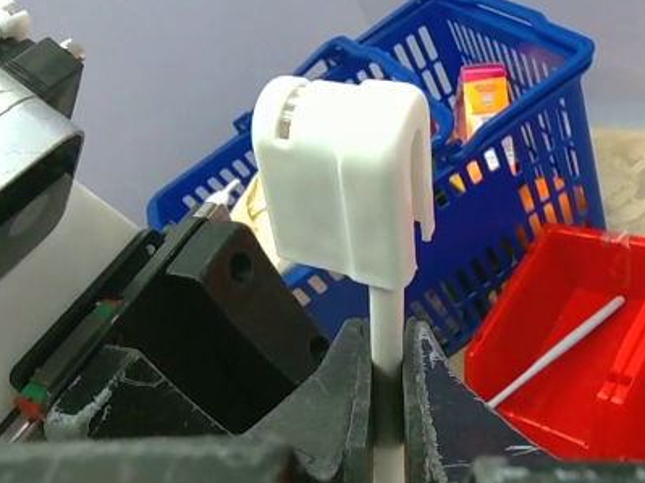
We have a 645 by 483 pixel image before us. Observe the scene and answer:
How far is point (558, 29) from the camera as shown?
479 millimetres

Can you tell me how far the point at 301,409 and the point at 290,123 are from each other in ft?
0.133

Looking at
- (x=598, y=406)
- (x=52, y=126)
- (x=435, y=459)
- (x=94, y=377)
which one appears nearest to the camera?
(x=435, y=459)

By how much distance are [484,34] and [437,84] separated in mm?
121

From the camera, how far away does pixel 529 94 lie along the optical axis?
443 millimetres

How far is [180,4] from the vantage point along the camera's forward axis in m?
0.748

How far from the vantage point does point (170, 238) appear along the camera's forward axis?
0.536 feet

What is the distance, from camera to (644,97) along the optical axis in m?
0.665

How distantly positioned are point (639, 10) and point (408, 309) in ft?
1.248

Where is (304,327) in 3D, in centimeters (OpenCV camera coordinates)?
(-0.4, 2.3, 17.0)

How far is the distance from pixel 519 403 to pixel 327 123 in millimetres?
476

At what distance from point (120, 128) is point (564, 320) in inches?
20.28

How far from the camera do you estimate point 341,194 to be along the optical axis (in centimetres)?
9.0

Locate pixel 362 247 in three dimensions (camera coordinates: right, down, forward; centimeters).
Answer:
(0.6, 0.1, 9.5)

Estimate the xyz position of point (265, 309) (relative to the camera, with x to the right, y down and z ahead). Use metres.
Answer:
(-0.014, 0.017, 0.162)

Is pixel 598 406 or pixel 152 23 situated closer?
pixel 598 406

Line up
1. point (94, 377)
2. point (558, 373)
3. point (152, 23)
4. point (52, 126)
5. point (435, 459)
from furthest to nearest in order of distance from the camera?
point (152, 23) → point (558, 373) → point (94, 377) → point (52, 126) → point (435, 459)

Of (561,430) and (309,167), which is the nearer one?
(309,167)

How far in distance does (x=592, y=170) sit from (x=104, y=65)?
1.692ft

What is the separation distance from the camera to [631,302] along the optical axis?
51.3 cm

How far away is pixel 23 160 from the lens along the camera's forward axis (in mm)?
108

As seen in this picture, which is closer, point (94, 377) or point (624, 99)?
point (94, 377)

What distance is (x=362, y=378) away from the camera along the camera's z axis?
0.106m
